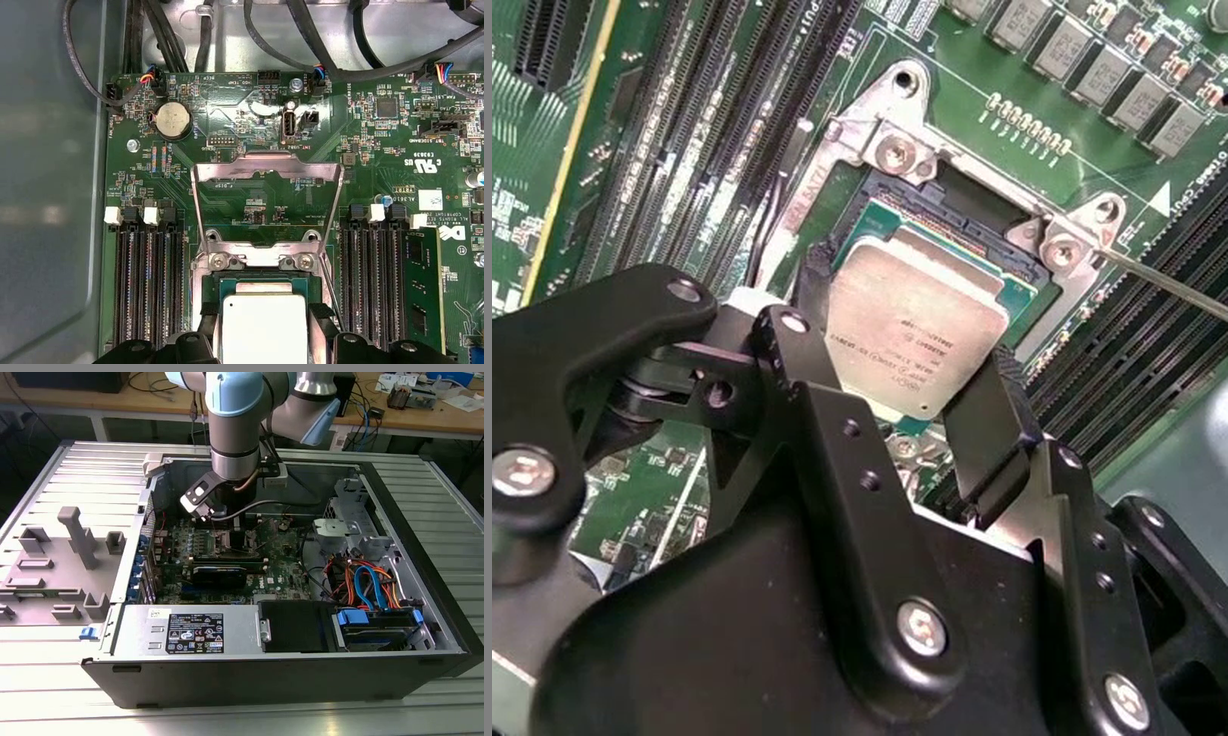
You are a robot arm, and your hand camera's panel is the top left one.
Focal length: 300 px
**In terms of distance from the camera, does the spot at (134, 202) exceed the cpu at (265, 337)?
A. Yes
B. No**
A

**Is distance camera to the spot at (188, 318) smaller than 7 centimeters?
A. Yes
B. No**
B

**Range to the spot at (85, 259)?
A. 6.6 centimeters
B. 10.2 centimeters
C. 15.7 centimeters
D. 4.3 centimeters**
C

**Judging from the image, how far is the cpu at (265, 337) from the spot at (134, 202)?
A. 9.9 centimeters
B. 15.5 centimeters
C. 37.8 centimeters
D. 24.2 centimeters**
A

